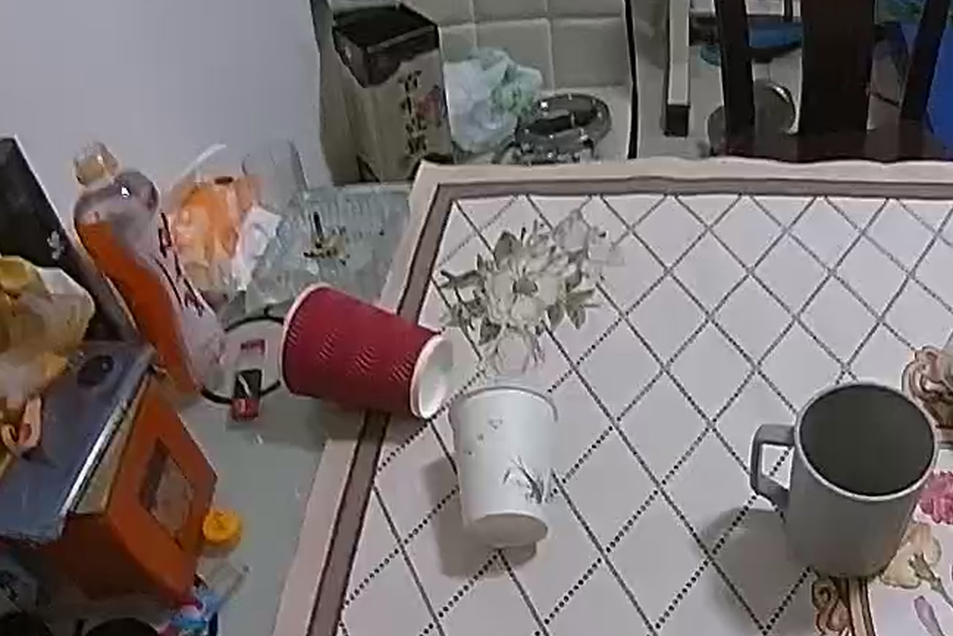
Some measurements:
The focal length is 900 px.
Find the white paper cup. Give the pixel, then the depth in cm.
[504, 467], 55 centimeters
